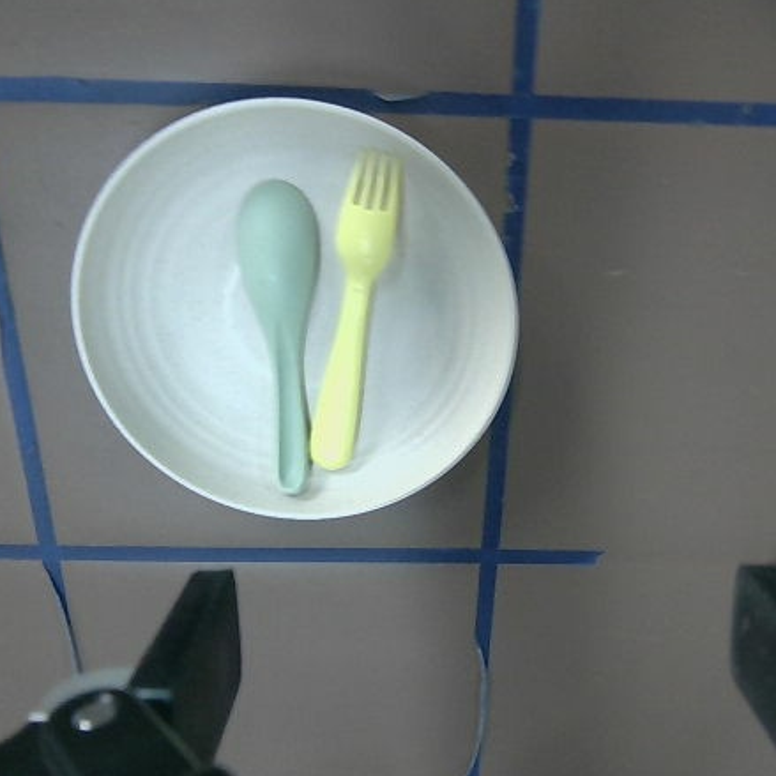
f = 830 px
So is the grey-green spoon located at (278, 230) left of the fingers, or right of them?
left
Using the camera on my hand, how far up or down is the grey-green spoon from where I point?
up by 6.1 centimeters
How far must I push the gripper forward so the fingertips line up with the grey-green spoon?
approx. 21.9 centimeters
